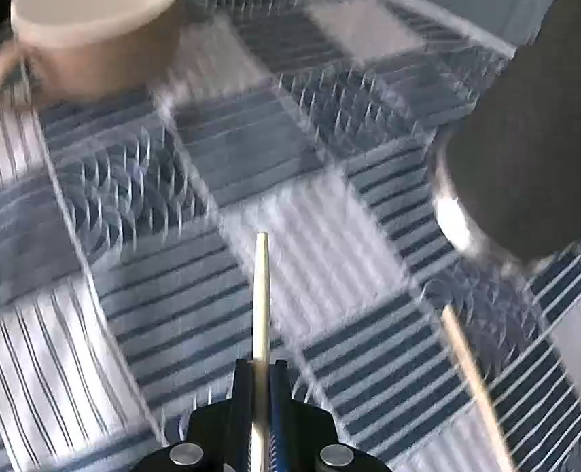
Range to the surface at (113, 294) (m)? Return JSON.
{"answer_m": 0.188}
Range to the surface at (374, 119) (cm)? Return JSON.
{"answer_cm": 27.2}
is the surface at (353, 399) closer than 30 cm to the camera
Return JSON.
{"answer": true}
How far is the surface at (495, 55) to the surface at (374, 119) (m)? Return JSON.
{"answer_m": 0.197}
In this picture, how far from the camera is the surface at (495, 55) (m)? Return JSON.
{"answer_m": 0.352}
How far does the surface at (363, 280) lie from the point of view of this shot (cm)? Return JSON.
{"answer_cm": 21.9}
